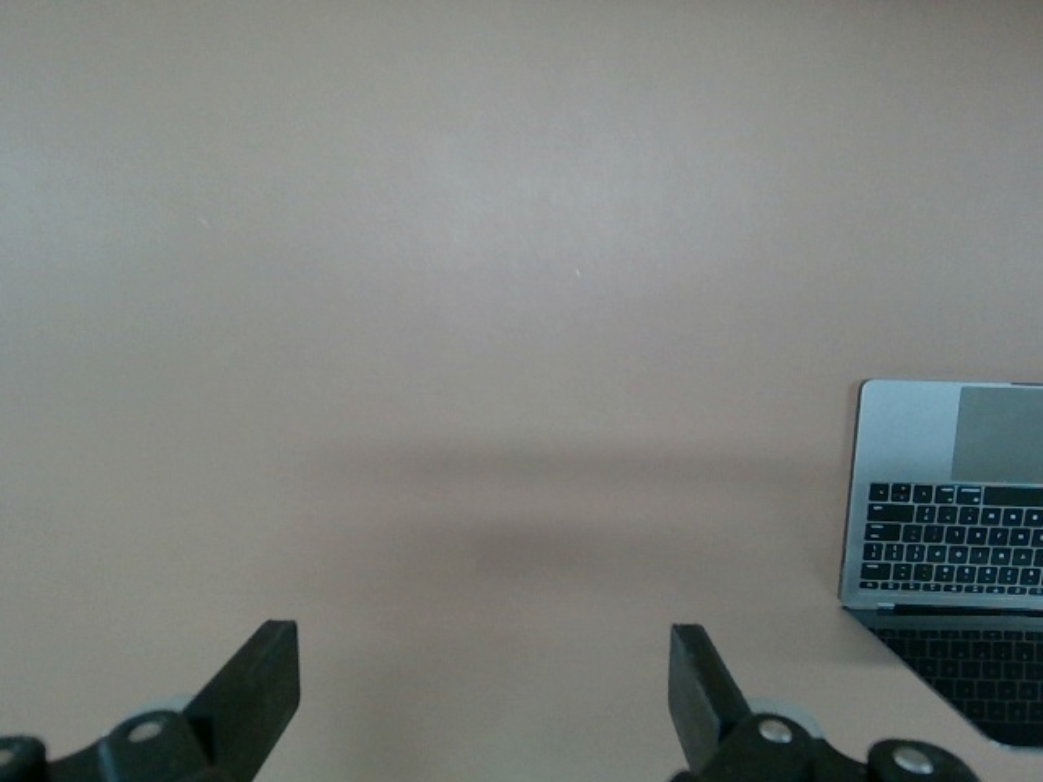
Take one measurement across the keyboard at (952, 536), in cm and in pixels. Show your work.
Real span: about 9.8 cm
Edge pixels: (950, 591), (954, 485)
Span in the image = sqrt((954 - 950)^2 + (591 - 485)^2) = 106 px
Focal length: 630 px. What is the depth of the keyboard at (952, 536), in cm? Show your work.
Depth = focal length * real span / span in the image = 630 * 9.8 / 106 = 58.2 cm
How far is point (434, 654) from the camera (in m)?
0.592
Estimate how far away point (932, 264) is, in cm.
52.9
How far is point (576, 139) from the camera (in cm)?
52.4
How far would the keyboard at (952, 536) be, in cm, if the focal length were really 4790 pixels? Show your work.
Depth = focal length * real span / span in the image = 4790 * 9.8 / 106 = 442.8 cm
